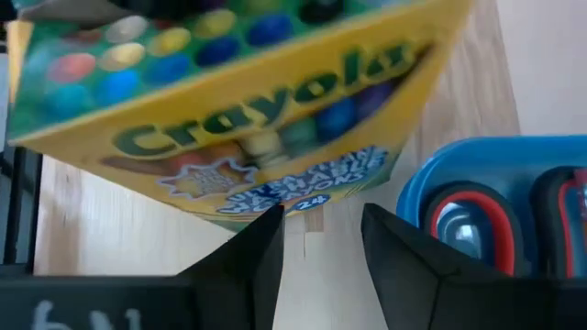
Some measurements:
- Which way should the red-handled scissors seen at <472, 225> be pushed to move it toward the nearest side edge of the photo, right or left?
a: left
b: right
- b
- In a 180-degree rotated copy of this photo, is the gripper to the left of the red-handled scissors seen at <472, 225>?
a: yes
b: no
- b
